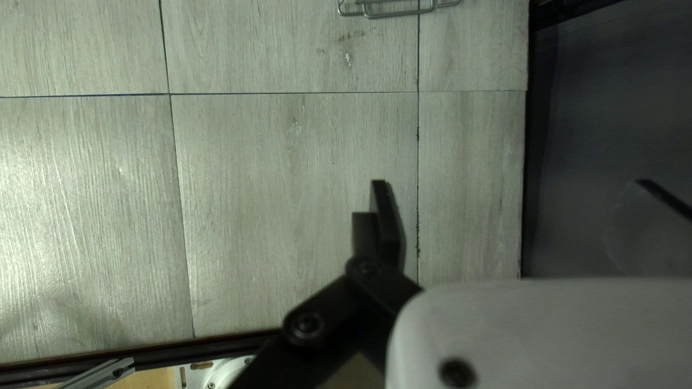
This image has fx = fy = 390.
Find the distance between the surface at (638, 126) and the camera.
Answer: Around 468 mm
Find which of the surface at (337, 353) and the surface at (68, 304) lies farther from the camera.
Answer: The surface at (68, 304)
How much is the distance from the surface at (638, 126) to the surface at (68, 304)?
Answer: Around 717 mm
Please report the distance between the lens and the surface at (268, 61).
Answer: Around 467 mm
